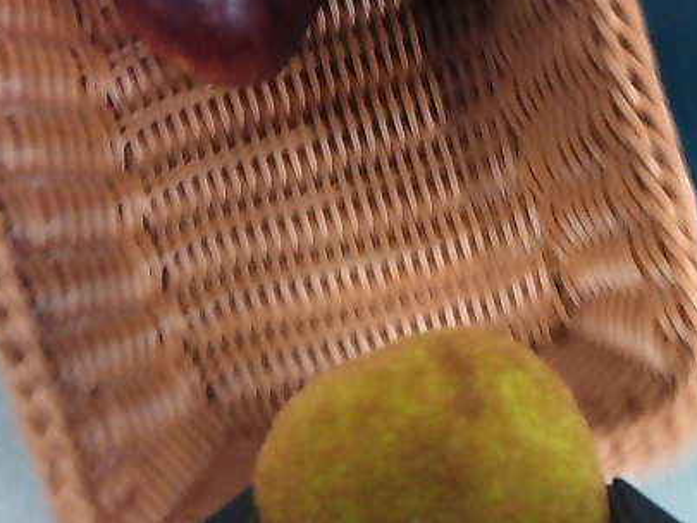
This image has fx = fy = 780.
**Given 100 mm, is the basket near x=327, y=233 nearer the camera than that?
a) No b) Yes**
a) No

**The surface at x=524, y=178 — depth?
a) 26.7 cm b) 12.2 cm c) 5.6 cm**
a) 26.7 cm

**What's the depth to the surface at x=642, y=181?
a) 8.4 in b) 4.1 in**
a) 8.4 in

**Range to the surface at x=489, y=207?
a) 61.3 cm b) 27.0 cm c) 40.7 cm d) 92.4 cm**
b) 27.0 cm

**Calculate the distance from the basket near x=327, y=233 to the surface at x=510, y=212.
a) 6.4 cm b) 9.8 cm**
a) 6.4 cm

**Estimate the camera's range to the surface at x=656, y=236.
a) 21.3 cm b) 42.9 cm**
a) 21.3 cm

